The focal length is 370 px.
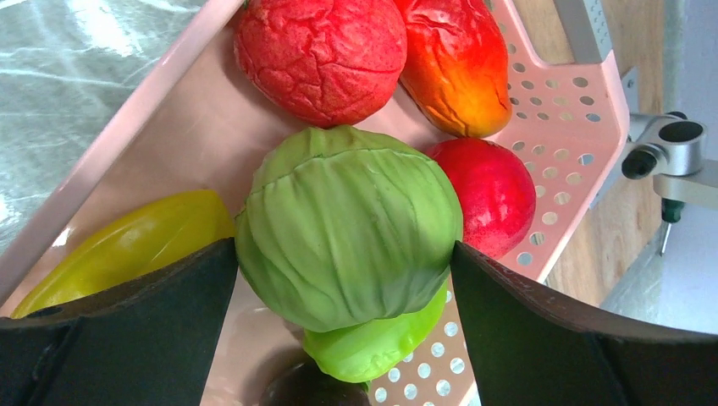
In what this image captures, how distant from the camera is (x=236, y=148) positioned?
0.579 ft

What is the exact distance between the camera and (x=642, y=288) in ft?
1.862

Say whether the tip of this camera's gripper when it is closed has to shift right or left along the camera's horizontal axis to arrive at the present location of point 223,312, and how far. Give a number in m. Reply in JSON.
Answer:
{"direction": "left", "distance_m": 0.043}

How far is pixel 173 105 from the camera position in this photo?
0.513ft

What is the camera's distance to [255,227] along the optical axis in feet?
0.387

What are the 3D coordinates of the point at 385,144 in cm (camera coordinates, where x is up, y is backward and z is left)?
(2.2, -13.2, -1.0)

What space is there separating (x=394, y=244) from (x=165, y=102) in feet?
0.380

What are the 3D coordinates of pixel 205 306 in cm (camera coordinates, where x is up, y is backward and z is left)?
(-3.3, -11.7, 4.9)

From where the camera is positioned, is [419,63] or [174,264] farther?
[419,63]

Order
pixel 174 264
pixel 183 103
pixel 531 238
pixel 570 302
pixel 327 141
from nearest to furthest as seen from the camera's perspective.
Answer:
pixel 570 302, pixel 174 264, pixel 327 141, pixel 183 103, pixel 531 238

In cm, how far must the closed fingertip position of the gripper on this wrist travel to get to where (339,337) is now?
5.5

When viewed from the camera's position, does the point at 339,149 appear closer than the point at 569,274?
Yes

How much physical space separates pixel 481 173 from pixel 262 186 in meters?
0.113

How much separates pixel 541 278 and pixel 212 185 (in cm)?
18.6

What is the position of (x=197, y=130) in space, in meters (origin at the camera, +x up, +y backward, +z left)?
(0.034, -0.165, 0.073)

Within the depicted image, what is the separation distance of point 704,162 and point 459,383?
11.31 inches

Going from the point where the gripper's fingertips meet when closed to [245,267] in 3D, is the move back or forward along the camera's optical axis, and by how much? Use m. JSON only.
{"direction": "back", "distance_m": 0.021}

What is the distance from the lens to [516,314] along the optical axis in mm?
86

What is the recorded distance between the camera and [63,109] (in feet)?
0.454

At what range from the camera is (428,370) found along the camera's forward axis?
0.219 m

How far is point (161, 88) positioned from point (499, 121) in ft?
0.572

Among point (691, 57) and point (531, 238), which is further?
point (691, 57)

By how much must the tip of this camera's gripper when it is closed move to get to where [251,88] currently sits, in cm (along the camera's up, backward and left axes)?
(7.3, -2.3, 4.4)

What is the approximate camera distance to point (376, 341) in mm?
181

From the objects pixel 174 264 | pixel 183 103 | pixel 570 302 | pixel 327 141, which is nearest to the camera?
pixel 570 302

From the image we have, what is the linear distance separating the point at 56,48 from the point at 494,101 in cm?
19.4

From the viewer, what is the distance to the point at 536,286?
9.7 cm
